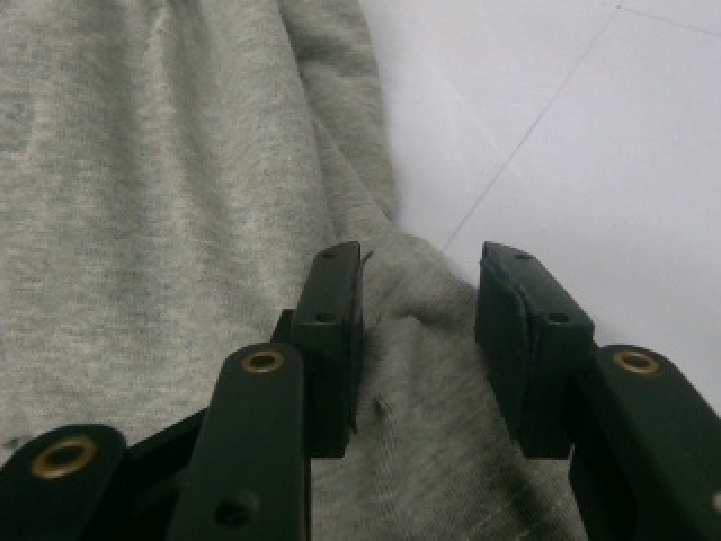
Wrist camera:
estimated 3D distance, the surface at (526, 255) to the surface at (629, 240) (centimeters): 6
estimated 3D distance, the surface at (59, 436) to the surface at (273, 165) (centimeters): 9
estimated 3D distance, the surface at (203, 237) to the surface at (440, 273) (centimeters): 7
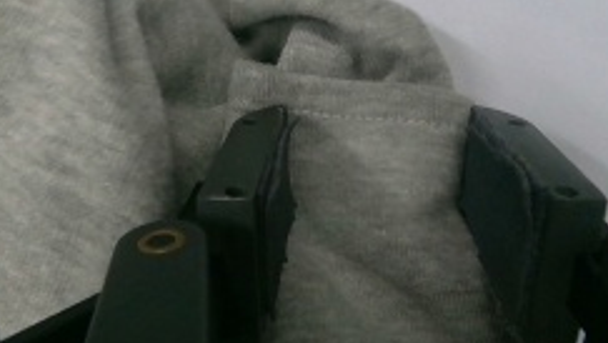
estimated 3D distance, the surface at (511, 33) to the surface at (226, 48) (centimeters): 6
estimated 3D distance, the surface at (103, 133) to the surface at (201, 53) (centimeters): 3
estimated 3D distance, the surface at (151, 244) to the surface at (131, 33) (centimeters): 6
